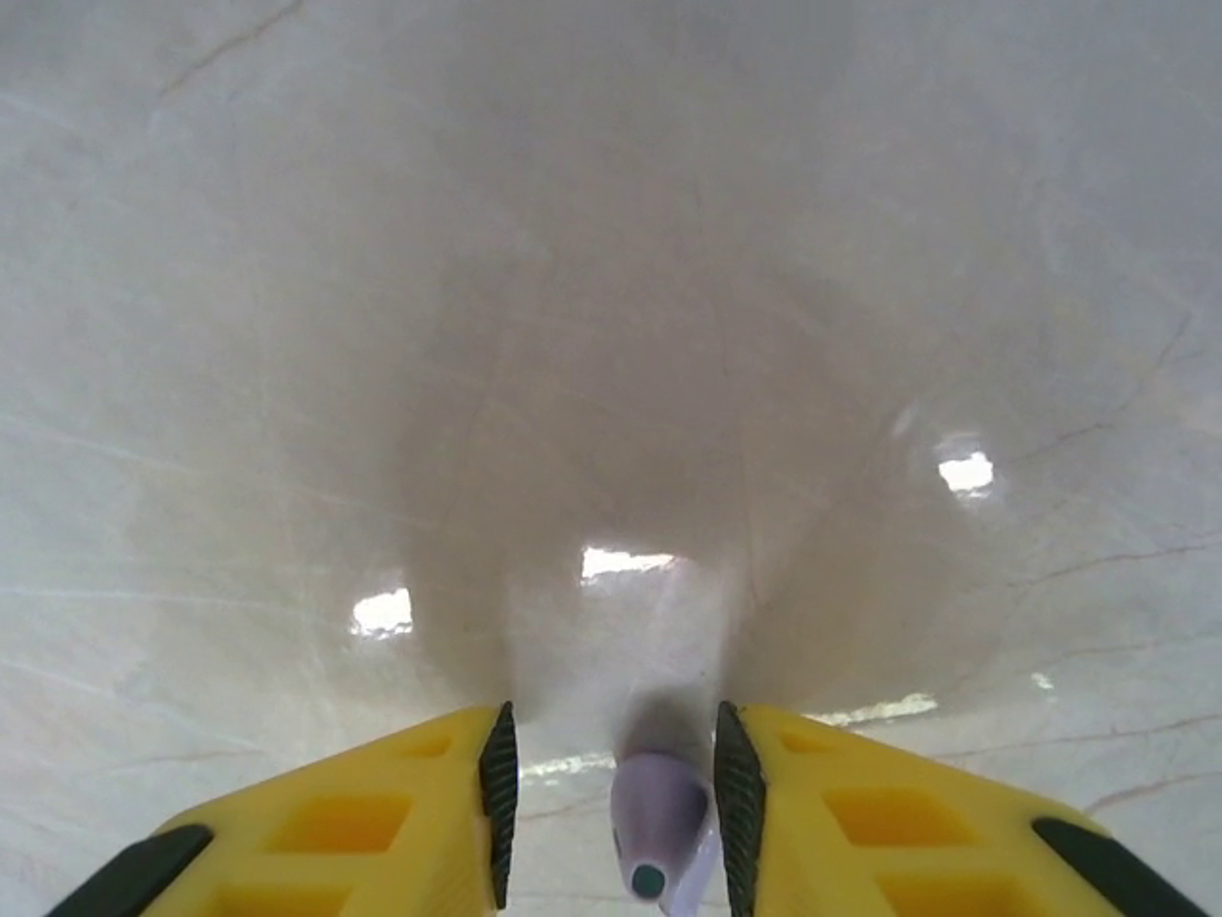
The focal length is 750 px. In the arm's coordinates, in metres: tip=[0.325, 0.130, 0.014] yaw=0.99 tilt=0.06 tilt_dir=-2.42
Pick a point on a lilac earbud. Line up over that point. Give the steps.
Lilac earbud: pixel (659, 824)
Going straight down, the gripper lands at: (615, 720)
Gap right in the image ≈ 0.006 m
Gap up in the image ≈ -0.007 m
Image right, in the arm's axes = (cos(yaw), sin(yaw)) = (cos(0.99), sin(0.99)) = (0.549, 0.836)
Image up, in the arm's axes = (-sin(yaw), cos(yaw)) = (-0.836, 0.549)
Move = gap right × image right + gap up × image up = 0.006 × (0.549, 0.836) + (-0.007) × (-0.836, 0.549) = (0.009, 0.001) m
New position = tip + move = (0.325, 0.130) + (0.009, 0.001) = (0.334, 0.131) m
Length of the move = √(0.009² + 0.001²) = 0.009 m
Lined up already (within 0.02 m)? 0.009 < 0.02, so yes
